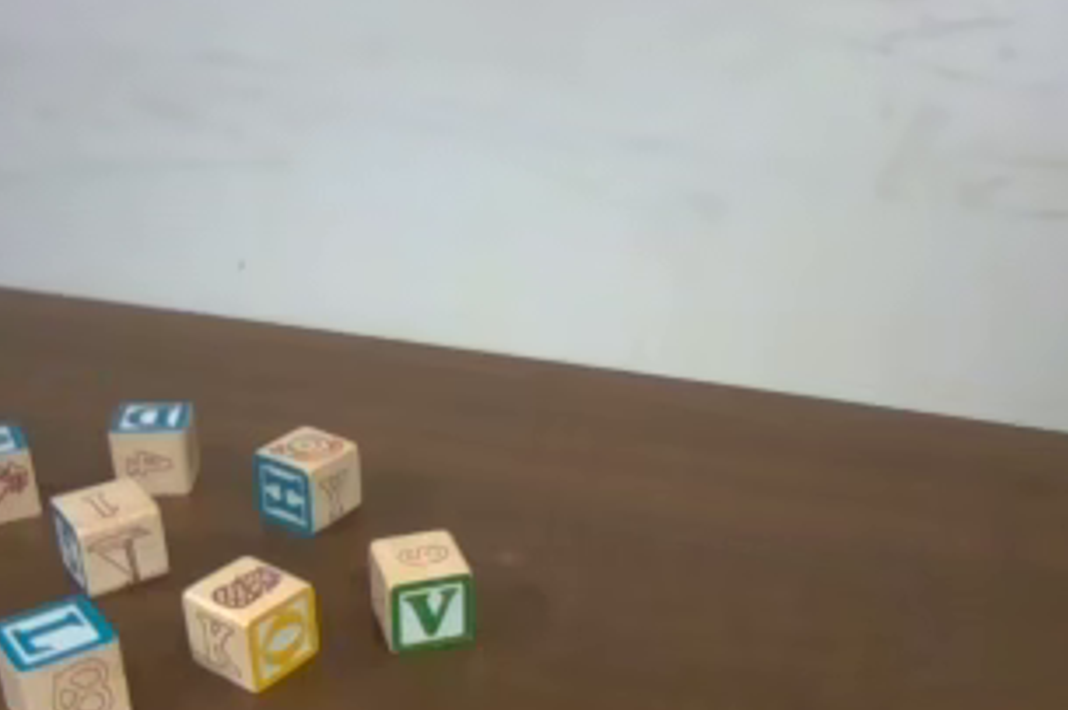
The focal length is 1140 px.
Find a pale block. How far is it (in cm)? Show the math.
Location: (253, 606)
Endpoints: (194, 656), (310, 590)
Size in pixels = √((310 - 194)² + (656 - 590)²) = 133 px
Physical size ≈ 4.6 cm
Depth = focal length × physical size / size in pixels = 1140 × 4.6 / 133 = 39.4 cm
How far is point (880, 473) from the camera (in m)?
0.549
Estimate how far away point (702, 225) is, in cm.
59.8
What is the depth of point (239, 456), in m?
0.521
